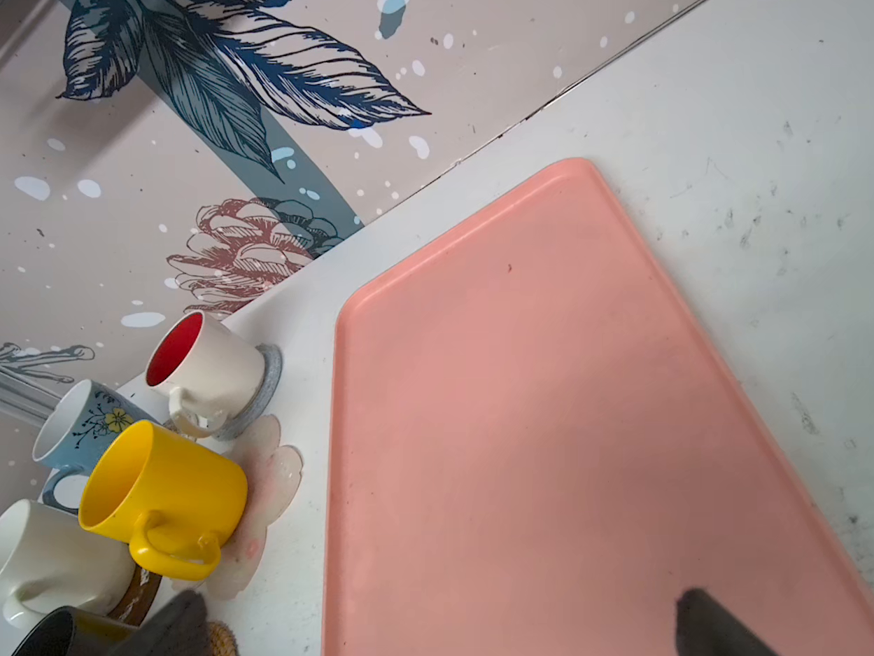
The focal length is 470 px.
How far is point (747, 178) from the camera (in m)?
0.31
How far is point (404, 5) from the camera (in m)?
0.45
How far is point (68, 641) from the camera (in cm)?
29.6
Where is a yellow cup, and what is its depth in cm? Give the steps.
Pixel: (166, 494)
Edges: (94, 468), (230, 535)
Size in pixels = sqrt((230 - 94)^2 + (535 - 468)^2) = 152 px
Physical size ≈ 12.0 cm
Depth = focal length * physical size / size in pixels = 470 * 12.0 / 152 = 37.1 cm
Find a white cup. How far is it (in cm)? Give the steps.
Pixel: (208, 369)
Edges: (158, 346), (244, 408)
Size in pixels = sqrt((244 - 158)^2 + (408 - 346)^2) = 106 px
Physical size ≈ 10.9 cm
Depth = focal length * physical size / size in pixels = 470 * 10.9 / 106 = 48.3 cm
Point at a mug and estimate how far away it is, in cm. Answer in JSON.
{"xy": [40, 567], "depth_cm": 37.0}
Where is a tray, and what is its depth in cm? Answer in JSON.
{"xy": [562, 474], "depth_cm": 27.0}
